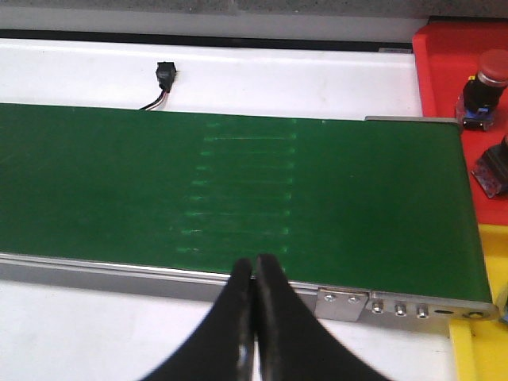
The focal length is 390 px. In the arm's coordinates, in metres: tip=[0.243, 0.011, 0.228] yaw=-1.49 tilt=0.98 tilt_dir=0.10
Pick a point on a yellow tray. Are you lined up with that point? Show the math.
Yellow tray: pixel (480, 341)
Going straight down, the gripper lands at: (270, 378)
Gap right in the picture ≈ 0.160 m
Gap up in the picture ≈ 0.033 m
Picture right, in the arm's axes = (cos(yaw), sin(yaw)) = (cos(-1.49), sin(-1.49)) = (0.081, -0.997)
Picture up, in the arm's axes = (-sin(yaw), cos(yaw)) = (0.997, 0.081)
Move = gap right × picture right + gap up × picture up = 0.160 × (0.081, -0.997) + 0.033 × (0.997, 0.081) = (0.046, -0.157) m
Goal = tip + move = (0.243, 0.011) + (0.046, -0.157) = (0.289, -0.146) m
Distance to move = √(0.046² + (-0.157)²) = 0.164 m
Lined up (within 0.02 m)? 0.164 ≥ 0.02, so no
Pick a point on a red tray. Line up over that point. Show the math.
Red tray: pixel (448, 48)
Going straight down, the gripper lands at: (270, 378)
Gap right in the picture ≈ 0.219 m
Gap up in the picture ≈ 0.349 m
Picture right, in the arm's axes = (cos(yaw), sin(yaw)) = (cos(-1.49), sin(-1.49)) = (0.081, -0.997)
Picture up, in the arm's axes = (-sin(yaw), cos(yaw)) = (0.997, 0.081)
Move = gap right × picture right + gap up × picture up = 0.219 × (0.081, -0.997) + 0.349 × (0.997, 0.081) = (0.366, -0.190) m
Goal = tip + move = (0.243, 0.011) + (0.366, -0.190) = (0.609, -0.179) m
Distance to move = √(0.366² + (-0.190)²) = 0.412 m
Lined up to begin with (within 0.02 m)? 0.412 ≥ 0.02, so no
